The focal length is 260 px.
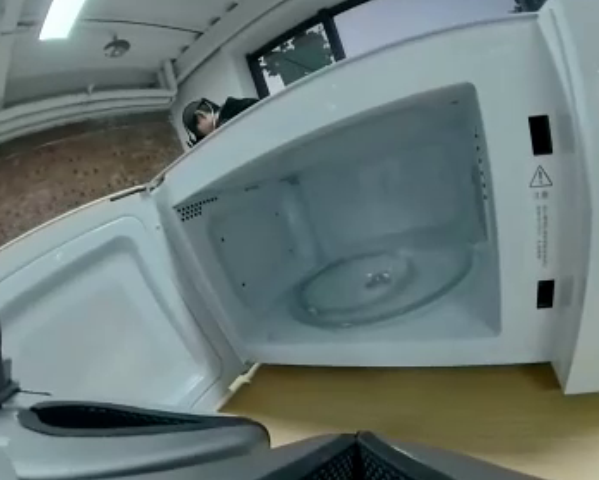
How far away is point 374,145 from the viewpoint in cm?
40.2

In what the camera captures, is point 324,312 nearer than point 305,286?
Yes

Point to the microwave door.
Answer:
(92, 307)

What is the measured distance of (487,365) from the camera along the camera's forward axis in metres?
0.174

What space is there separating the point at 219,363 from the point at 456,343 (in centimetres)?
25.5

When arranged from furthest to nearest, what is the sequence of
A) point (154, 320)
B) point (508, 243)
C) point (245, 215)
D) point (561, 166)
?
point (245, 215), point (154, 320), point (508, 243), point (561, 166)

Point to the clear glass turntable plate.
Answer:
(374, 284)

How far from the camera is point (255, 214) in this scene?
402 millimetres

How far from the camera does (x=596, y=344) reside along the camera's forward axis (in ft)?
0.273

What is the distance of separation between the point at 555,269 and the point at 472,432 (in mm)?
134

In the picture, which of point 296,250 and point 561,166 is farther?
point 296,250

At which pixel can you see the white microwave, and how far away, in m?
(498,205), 0.130 m

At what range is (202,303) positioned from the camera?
286 millimetres

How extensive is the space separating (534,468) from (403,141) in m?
0.419

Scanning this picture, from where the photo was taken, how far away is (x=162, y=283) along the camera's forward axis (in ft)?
0.845

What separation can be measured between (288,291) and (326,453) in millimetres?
338

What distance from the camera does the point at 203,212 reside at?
1.013 ft

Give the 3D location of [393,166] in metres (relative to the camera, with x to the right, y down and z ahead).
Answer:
(0.141, -0.121, 0.400)

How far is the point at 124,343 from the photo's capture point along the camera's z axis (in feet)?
0.731

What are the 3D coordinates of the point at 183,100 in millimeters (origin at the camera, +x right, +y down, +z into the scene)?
(-1320, -1587, 2911)
